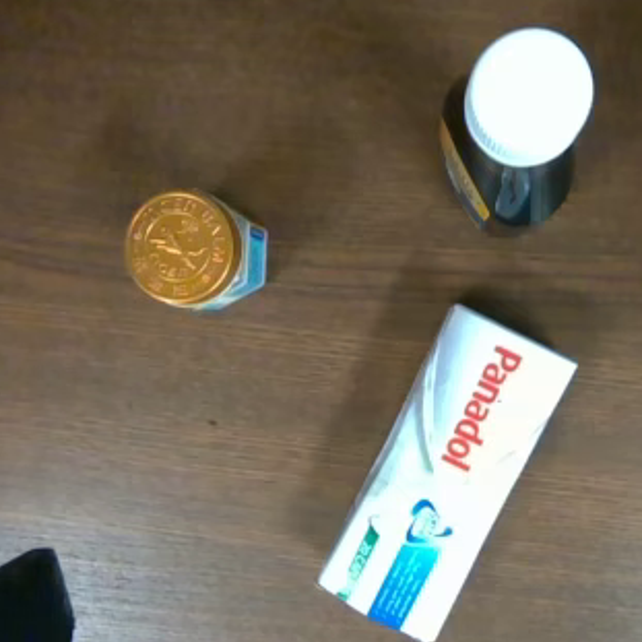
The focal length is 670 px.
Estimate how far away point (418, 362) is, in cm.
27.7
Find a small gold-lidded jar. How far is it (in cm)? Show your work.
Location: (197, 248)
Edges: (196, 190), (196, 308)
Size in the image = 308 − 190 = 118 px
Physical size ≈ 4.0 cm
Distance from the camera = focal length × physical size ÷ size in the image = 670 × 4.0 ÷ 118 = 22.7 cm
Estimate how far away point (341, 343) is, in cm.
27.8
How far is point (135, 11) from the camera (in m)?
0.276
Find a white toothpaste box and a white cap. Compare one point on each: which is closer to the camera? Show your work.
White toothpaste box: pixel (490, 384), depth ≈ 24.6 cm
White cap: pixel (531, 77), depth ≈ 16.2 cm
Comparison: 16.2 < 24.6
Answer: white cap
